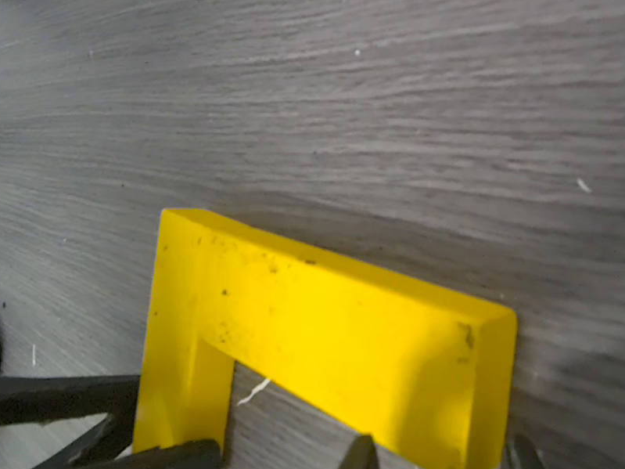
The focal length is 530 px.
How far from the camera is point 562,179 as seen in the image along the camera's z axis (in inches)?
3.61

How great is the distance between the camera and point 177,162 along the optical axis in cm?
21.0

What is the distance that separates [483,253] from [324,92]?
64 millimetres

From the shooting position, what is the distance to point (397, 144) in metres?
0.124

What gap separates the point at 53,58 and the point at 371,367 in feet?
0.917

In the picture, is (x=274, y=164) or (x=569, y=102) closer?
(x=569, y=102)

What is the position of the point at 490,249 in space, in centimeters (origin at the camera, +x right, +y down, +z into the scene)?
(3.6, 0.3, 10.5)

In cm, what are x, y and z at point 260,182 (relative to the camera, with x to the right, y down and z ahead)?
(-1.4, -1.5, 16.8)

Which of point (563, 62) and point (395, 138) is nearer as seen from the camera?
point (563, 62)

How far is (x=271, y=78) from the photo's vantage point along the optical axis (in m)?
0.164

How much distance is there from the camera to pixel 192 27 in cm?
20.3

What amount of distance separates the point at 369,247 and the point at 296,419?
2.07 inches

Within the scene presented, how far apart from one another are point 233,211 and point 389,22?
0.080 m

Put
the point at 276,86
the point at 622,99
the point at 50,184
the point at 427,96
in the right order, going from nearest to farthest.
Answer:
the point at 622,99 < the point at 427,96 < the point at 276,86 < the point at 50,184

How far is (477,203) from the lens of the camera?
10.7 cm

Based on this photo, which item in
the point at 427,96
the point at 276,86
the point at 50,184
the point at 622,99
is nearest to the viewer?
the point at 622,99

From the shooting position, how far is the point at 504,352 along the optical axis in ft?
0.320

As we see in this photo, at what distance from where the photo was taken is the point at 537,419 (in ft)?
0.323

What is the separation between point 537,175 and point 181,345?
0.112 m

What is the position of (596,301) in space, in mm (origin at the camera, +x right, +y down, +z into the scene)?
(51, 12, 88)

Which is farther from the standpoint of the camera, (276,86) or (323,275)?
(276,86)

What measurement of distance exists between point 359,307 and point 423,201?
26 millimetres

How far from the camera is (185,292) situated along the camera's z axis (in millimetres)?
165
